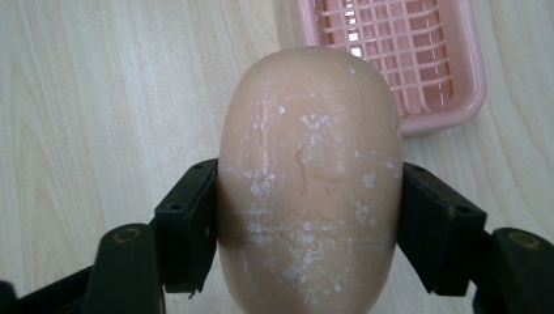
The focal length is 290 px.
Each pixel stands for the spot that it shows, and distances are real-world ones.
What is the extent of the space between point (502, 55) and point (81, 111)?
0.263 m

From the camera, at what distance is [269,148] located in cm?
6.9

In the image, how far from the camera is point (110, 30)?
18.2cm

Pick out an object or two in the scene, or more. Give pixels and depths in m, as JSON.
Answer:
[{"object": "pink plastic slatted soap dish", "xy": [418, 59], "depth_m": 0.156}]

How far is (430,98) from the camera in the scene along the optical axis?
15.2 centimetres

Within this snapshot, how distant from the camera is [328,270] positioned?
6.9 cm

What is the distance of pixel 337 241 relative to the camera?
0.224ft

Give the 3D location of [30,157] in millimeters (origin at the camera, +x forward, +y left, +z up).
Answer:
(180, 157, -1)

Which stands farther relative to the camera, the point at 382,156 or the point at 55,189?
the point at 55,189

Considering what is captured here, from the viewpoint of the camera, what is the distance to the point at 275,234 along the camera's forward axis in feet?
0.227

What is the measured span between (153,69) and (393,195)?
0.165 meters

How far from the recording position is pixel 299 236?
0.068 meters

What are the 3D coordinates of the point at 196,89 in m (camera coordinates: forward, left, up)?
(0.178, 0.050, 0.042)

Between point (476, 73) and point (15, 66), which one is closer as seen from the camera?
point (476, 73)

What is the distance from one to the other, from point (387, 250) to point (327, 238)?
0.019 m

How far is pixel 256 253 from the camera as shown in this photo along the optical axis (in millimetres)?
71

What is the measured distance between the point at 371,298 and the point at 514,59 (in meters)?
0.179

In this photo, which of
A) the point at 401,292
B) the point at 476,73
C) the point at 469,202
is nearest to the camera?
the point at 469,202
